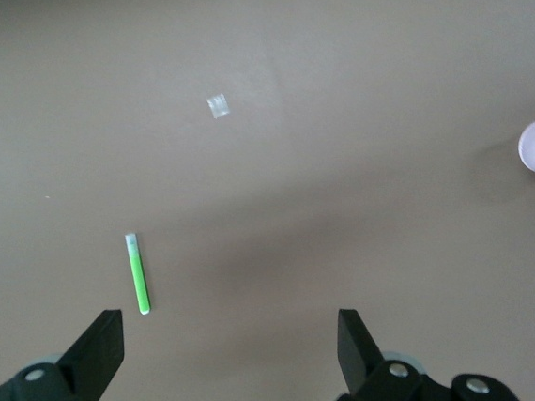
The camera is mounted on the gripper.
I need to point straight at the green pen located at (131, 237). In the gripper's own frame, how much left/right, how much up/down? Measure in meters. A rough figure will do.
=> left 0.18 meters, then down 0.06 meters
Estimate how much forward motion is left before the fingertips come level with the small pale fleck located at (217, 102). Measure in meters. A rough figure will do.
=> approx. 0.39 meters
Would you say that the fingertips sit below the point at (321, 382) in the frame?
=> no
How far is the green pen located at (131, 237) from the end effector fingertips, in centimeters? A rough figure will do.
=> approx. 44 centimeters
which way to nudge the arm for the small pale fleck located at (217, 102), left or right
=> left
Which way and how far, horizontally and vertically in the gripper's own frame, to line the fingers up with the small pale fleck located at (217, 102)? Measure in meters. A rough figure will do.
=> left 0.05 meters, then up 0.14 meters
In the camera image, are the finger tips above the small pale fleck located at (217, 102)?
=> no
